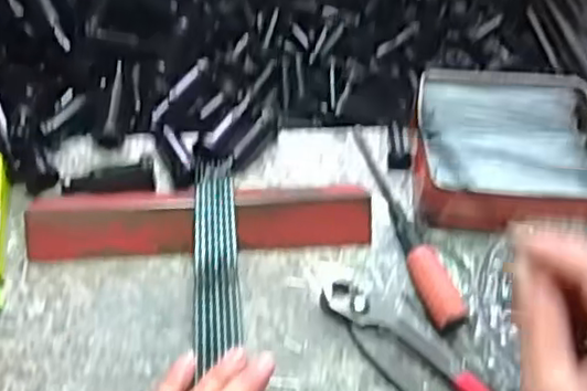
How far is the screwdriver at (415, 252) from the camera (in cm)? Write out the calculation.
Edge pixels: (352, 127), (457, 324)
Real span across the line of sight ≈ 15.0 cm
Span in pixels = √((457 - 352)² + (324 - 127)²) = 223 px
Focal length ≈ 720 px
Distance = focal length · real span / span in pixels = 720 · 15.0 / 223 = 48.4 cm
